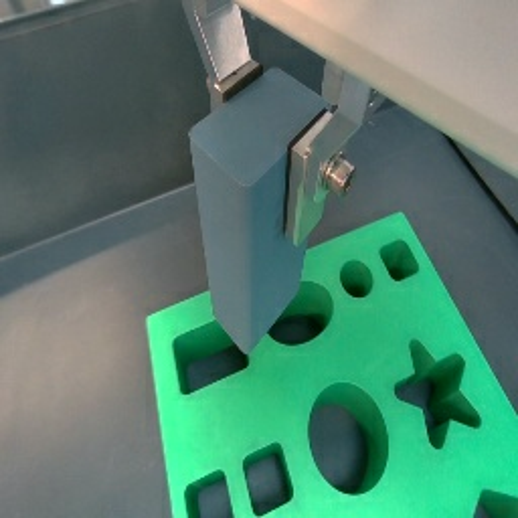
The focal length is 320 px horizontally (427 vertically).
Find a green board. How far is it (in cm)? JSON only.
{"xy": [381, 324], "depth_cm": 24.0}
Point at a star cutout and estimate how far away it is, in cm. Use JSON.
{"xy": [434, 387], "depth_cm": 25.8}
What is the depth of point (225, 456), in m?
0.21
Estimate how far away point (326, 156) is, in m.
0.11
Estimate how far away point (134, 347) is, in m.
0.29
